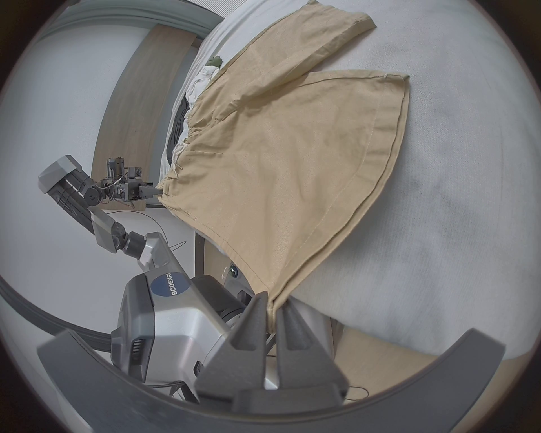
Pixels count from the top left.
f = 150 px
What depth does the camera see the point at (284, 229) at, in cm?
15.3 cm or so.

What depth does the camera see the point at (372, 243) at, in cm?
11.7 cm or so.

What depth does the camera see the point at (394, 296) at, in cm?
10.0 cm or so.

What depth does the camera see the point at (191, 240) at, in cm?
118.9 cm or so.

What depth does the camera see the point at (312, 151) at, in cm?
14.5 cm or so.

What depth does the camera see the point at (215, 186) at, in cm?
25.0 cm or so.

